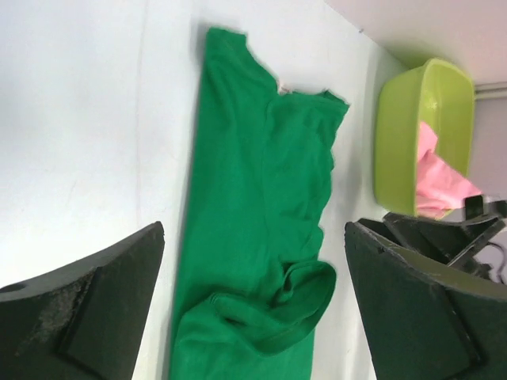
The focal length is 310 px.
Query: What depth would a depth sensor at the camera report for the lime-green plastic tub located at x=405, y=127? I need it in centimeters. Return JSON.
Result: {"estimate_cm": 47.1}
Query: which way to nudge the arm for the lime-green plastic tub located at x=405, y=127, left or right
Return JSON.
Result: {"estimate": "right"}
